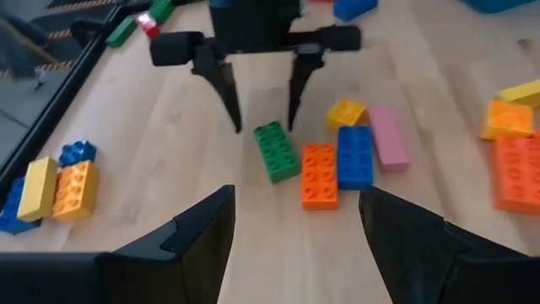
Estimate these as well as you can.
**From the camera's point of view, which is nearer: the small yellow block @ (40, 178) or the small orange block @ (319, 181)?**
The small orange block

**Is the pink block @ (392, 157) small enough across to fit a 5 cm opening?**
Yes

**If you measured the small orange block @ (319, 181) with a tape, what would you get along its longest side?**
~6.5 cm

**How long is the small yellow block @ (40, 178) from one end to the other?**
~7.5 cm

